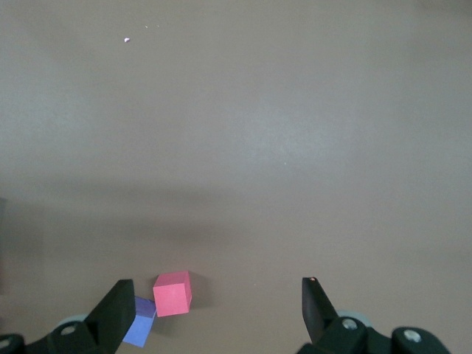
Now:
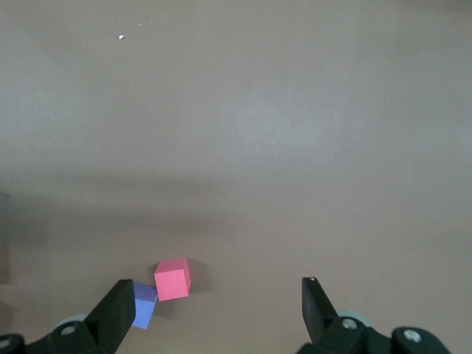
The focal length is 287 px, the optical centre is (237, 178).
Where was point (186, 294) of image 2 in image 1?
[186, 310]
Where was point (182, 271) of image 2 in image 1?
[183, 284]
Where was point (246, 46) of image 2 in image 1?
[255, 50]
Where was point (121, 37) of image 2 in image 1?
[126, 39]
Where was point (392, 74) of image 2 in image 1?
[409, 80]
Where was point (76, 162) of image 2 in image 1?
[76, 167]
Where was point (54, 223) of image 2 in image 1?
[50, 231]
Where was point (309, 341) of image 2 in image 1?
on the gripper
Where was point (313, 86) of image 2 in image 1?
[324, 92]
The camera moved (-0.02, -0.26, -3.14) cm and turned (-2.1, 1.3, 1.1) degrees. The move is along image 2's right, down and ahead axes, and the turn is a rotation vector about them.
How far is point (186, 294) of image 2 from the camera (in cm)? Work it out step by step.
In image 1: (186, 310)
Lens distortion: small
Corrected for the turn = (186, 310) rotated by (2.1, -1.3, -1.1) degrees = (183, 299)
Shift in y = 299 - 294 = 5 px, too small to triangulate
Estimated depth ≈ 56.9 cm
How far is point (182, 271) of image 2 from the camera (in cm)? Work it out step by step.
In image 1: (183, 284)
Lens distortion: small
Corrected for the turn = (183, 284) rotated by (2.1, -1.3, -1.1) degrees = (179, 274)
Shift in x = 179 - 182 = -3 px, too small to triangulate
Estimated depth ≈ 56.5 cm
